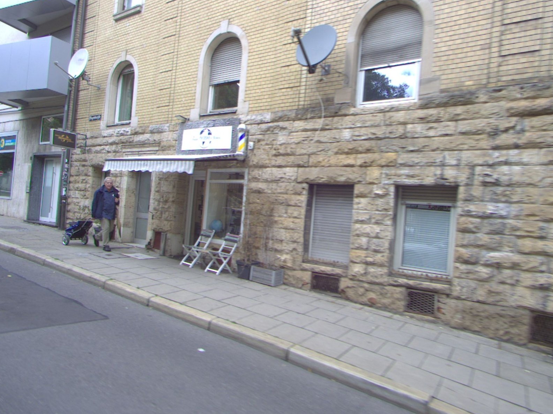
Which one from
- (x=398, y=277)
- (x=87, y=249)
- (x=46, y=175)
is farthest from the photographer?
(x=46, y=175)

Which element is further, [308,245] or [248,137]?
[248,137]

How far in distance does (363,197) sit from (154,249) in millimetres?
5871

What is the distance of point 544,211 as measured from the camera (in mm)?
4602

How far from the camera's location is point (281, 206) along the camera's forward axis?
23.3 ft

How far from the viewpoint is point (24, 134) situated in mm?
13978

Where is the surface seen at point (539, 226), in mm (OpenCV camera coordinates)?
(3677, 257, 4586)

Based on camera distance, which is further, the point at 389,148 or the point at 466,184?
the point at 389,148

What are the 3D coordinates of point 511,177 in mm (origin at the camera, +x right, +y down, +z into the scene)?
(3429, -419, 4821)

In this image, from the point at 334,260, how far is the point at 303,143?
233 cm

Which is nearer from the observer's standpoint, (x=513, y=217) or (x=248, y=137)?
(x=513, y=217)

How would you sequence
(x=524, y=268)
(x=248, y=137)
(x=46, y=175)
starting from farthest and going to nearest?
1. (x=46, y=175)
2. (x=248, y=137)
3. (x=524, y=268)

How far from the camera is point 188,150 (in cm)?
865

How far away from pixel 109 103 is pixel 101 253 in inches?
200

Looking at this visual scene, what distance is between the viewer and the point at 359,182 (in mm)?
6157

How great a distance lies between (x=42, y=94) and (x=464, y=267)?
13.4 metres

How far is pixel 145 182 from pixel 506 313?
958 centimetres

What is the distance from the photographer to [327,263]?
6464 millimetres

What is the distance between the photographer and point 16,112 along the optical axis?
14.4 metres

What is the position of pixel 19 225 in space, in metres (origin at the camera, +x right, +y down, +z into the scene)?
(-8.59, 0.60, 12.09)

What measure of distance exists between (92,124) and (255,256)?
25.3 feet

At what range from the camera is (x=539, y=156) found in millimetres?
4671

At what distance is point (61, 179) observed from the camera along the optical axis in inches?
477
